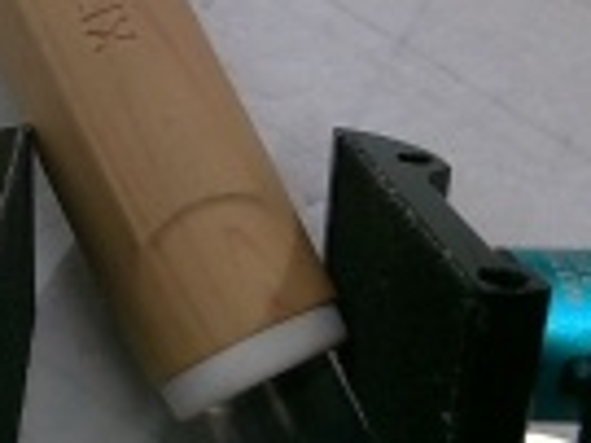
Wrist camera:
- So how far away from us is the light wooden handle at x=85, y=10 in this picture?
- 9.8cm.
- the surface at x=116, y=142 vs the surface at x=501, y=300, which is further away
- The surface at x=116, y=142.
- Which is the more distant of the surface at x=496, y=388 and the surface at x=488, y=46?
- The surface at x=488, y=46.
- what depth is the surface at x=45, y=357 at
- 10.6cm.
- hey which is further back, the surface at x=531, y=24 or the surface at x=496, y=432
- The surface at x=531, y=24.
